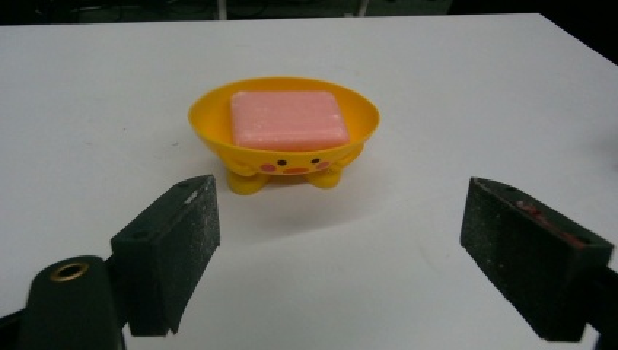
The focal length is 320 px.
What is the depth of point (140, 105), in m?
0.274
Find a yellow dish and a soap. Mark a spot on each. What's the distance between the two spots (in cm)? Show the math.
Yellow dish: pixel (251, 164), depth ≈ 19.6 cm
Soap: pixel (284, 120), depth ≈ 20.7 cm
Offset in the image plane ≈ 3.5 cm
Depth offset = 20.7 - 19.6 = 1.1 cm
Distance = sqrt(offset in the image plane^2 + depth offset^2) = sqrt(3.5^2 + 1.1^2) = 3.7 cm
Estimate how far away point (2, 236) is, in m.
0.190
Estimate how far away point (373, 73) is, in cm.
35.8
